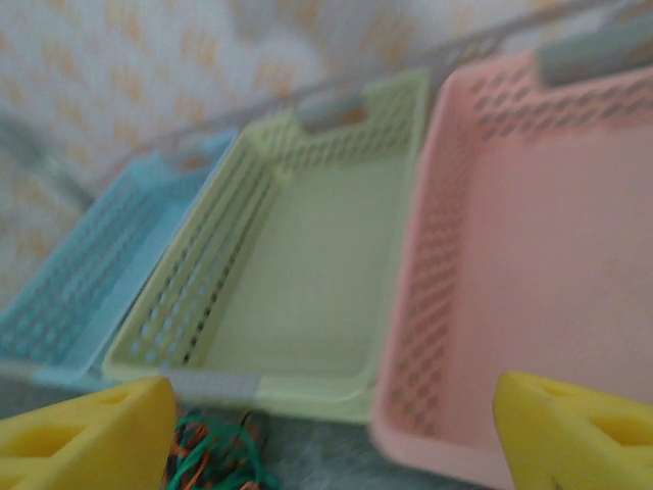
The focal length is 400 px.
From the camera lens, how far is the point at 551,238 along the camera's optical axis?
0.277 metres

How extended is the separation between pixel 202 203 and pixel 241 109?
7.73 inches

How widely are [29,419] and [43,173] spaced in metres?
0.784

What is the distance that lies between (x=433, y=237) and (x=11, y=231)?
73.0 centimetres

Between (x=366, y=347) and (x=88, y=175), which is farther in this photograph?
(x=88, y=175)

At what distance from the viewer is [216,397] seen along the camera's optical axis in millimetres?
222

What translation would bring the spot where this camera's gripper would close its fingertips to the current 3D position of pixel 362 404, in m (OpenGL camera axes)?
(0.017, -0.055, -0.128)

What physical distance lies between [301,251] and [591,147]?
26.0cm

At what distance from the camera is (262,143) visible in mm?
447

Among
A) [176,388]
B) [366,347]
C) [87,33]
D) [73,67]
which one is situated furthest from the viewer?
[73,67]

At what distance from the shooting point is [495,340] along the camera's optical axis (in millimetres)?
249

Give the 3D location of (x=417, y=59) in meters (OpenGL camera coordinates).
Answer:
(0.090, 0.188, -0.409)

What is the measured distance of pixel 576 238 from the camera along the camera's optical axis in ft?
0.879

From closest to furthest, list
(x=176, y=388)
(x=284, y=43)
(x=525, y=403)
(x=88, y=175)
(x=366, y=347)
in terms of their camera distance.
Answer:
1. (x=525, y=403)
2. (x=176, y=388)
3. (x=366, y=347)
4. (x=284, y=43)
5. (x=88, y=175)

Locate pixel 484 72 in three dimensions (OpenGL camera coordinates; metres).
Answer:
(0.121, 0.133, -0.312)

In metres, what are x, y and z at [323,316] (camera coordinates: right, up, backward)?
(-0.005, -0.061, -0.322)

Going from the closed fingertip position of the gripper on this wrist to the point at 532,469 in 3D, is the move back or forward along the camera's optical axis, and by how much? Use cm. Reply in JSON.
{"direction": "back", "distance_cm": 1.7}

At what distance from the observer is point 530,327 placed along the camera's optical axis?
0.801ft

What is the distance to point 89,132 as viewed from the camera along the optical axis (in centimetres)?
62.9

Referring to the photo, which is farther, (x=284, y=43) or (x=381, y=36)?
(x=284, y=43)

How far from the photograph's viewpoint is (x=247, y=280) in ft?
1.295

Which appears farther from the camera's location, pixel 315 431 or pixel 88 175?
pixel 88 175

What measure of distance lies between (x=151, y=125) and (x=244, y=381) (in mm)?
493

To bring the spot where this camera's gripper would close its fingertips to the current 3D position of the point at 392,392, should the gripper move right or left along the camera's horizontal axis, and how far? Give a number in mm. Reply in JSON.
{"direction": "right", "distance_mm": 27}

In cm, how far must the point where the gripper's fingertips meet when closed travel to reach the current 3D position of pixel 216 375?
15.0

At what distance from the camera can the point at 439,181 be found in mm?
270

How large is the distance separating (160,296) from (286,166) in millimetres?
213
